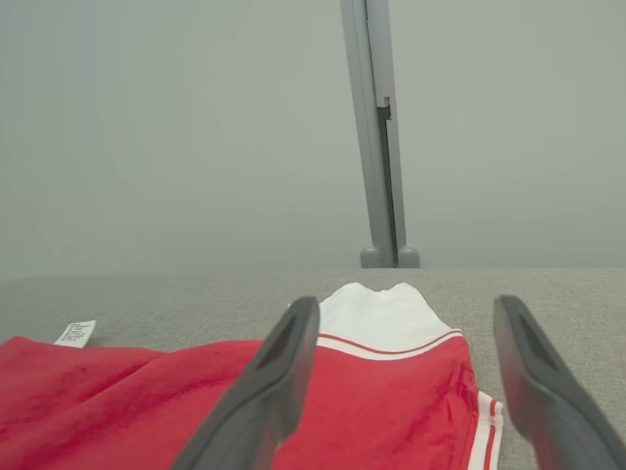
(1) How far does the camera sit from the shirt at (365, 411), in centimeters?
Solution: I'd say 27.1 centimeters.
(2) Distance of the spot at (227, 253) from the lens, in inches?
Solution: Its depth is about 36.6 inches.
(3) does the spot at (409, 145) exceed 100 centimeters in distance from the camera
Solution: Nope.
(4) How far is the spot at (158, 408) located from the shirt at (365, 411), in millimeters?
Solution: approx 140 millimeters
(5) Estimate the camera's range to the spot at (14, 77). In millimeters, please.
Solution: 905 millimeters from the camera.
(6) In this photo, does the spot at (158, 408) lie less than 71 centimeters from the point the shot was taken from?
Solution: Yep.
